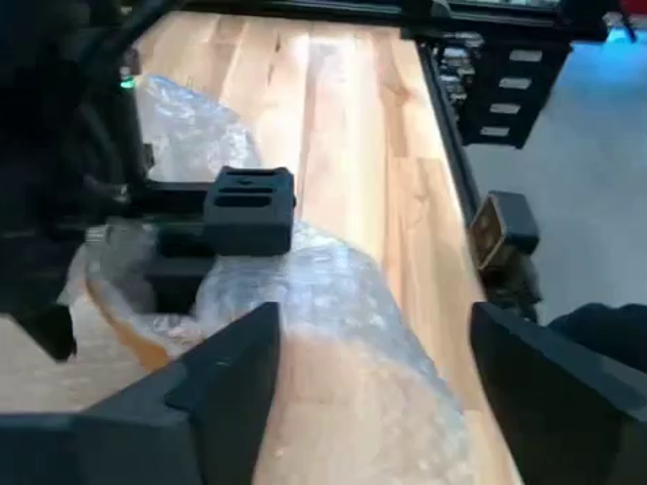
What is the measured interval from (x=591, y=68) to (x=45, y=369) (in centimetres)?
250.9

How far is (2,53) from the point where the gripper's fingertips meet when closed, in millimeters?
127

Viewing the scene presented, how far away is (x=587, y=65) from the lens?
6.844ft

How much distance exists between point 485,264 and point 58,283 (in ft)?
0.828

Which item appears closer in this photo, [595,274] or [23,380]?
[23,380]

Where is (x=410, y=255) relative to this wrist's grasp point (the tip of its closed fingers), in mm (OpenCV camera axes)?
(52, -11, 219)

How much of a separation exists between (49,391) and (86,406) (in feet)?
0.080

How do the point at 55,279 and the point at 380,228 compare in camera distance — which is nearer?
the point at 55,279

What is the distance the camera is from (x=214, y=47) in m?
0.526

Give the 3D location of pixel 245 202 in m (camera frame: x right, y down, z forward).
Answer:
(-0.028, -0.015, 0.162)

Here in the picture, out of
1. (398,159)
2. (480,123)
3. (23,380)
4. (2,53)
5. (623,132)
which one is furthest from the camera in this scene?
(623,132)

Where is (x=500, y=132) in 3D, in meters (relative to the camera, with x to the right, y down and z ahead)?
(0.291, -0.180, 0.703)

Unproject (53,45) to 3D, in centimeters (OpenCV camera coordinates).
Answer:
(-8.0, -5.9, 13.2)

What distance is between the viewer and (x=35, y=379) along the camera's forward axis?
0.253 m

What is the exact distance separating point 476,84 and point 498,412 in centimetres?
65.3

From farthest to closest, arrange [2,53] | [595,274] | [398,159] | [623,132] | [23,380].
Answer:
[623,132] > [595,274] > [398,159] > [23,380] > [2,53]

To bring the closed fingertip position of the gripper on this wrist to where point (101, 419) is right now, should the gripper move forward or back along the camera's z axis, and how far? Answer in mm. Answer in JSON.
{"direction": "back", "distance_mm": 69}

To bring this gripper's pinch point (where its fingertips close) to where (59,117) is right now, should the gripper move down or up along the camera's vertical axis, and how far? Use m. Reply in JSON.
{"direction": "up", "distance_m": 0.057}

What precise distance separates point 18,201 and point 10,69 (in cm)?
3.9

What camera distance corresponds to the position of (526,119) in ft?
2.239

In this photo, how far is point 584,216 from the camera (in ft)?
4.508

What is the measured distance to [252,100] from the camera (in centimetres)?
45.5

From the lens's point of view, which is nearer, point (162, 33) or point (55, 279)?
point (55, 279)

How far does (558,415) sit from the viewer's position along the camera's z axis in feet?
0.229

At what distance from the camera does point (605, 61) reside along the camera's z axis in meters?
2.123

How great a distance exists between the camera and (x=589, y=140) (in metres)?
1.660

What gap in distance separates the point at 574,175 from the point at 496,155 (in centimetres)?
28.0
